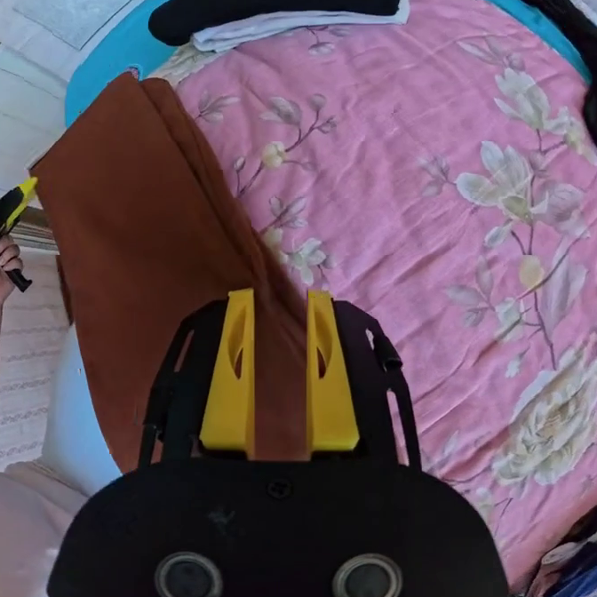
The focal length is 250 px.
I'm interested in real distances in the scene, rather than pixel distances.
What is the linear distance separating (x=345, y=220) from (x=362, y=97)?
0.428 ft

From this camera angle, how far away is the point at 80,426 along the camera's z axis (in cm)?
27.6

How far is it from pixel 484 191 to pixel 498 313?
10.6 cm

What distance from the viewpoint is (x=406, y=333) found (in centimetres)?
19.7

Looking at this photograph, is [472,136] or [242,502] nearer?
[242,502]

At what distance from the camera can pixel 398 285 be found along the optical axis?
0.641ft

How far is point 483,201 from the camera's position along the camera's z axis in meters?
0.173

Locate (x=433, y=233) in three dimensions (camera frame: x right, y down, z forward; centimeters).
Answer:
(11.2, -5.3, 18.6)

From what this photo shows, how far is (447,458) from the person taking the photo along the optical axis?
0.603ft

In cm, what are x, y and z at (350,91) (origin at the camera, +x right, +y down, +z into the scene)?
(5.4, -20.0, 19.0)

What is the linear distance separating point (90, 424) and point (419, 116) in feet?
1.919

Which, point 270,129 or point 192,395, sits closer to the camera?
point 192,395

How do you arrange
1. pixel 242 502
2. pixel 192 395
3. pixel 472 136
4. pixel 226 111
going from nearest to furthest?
pixel 242 502 < pixel 192 395 < pixel 472 136 < pixel 226 111

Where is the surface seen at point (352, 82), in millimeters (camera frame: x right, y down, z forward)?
(58, -214, 189)

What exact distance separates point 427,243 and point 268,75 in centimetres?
24.7

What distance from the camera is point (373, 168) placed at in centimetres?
19.2

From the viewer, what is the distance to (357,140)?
0.192m

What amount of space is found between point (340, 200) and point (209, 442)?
0.195 m

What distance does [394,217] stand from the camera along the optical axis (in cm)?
19.2

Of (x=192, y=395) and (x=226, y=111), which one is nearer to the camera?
(x=192, y=395)

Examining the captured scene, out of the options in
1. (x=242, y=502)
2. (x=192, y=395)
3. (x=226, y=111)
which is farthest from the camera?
(x=226, y=111)

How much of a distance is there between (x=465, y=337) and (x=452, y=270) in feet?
0.189

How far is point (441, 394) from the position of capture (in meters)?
0.189
